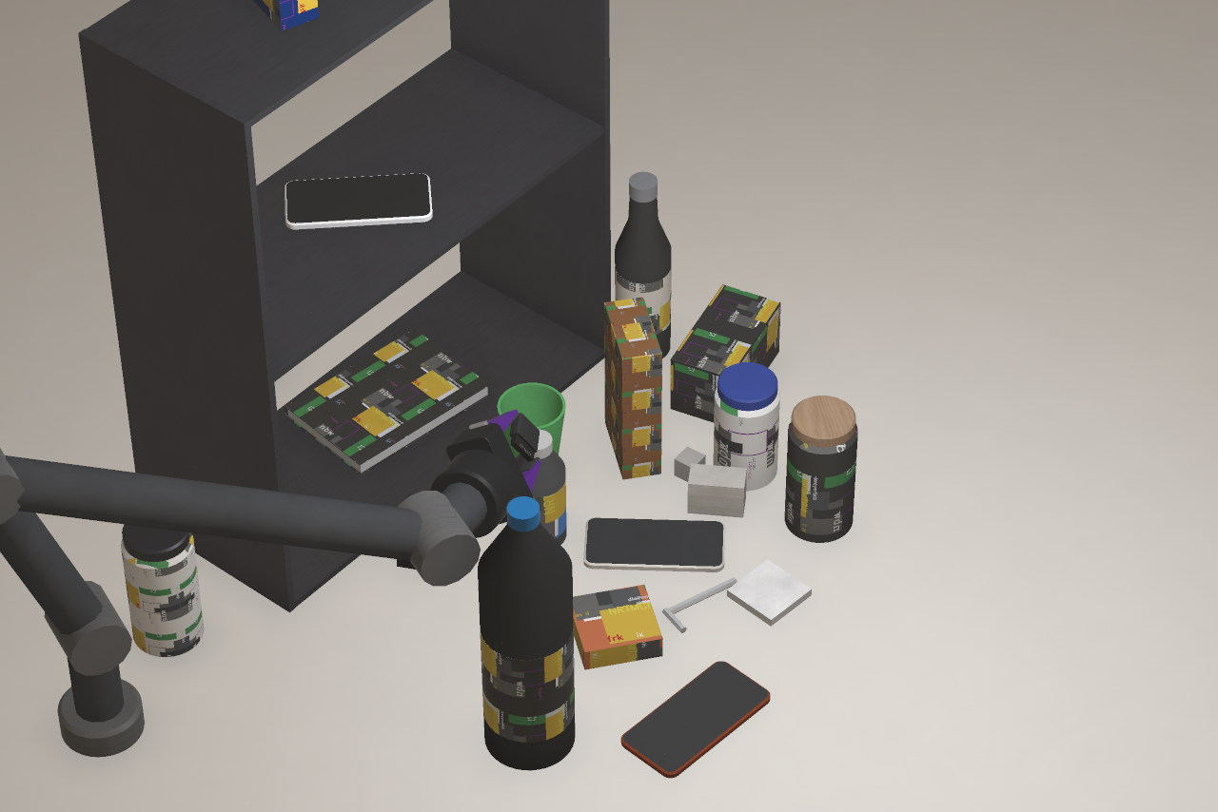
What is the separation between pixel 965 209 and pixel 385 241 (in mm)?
818

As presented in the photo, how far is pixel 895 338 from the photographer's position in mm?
3926

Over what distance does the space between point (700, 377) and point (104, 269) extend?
706mm

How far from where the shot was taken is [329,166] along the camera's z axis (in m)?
3.646

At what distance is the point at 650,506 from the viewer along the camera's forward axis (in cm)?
373.7

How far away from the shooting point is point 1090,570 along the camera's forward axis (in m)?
3.665

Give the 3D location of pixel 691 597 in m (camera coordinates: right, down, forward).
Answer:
(0.083, 0.193, 3.630)

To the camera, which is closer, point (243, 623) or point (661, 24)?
point (243, 623)

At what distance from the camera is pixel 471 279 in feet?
13.089

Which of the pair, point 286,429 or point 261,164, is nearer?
point 286,429

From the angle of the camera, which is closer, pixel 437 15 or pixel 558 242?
pixel 558 242

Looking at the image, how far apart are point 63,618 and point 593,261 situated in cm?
76.3

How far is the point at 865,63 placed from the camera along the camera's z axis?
428.5 cm

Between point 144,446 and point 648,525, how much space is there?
1.705 ft

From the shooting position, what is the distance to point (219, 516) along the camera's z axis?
327.6 cm

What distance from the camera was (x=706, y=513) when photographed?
372.6cm

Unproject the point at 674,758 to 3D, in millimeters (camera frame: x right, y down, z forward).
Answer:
(63, 339, 3471)
